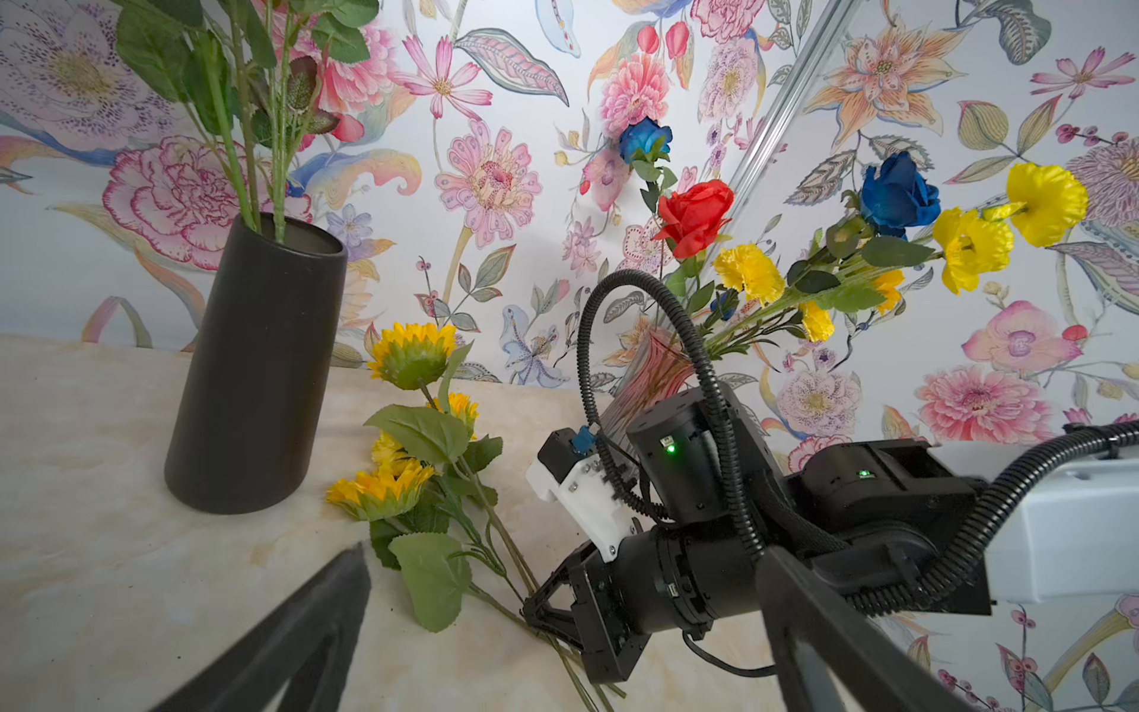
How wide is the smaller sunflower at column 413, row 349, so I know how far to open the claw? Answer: around 7.7 cm
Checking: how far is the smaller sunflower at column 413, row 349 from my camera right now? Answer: around 40.7 cm
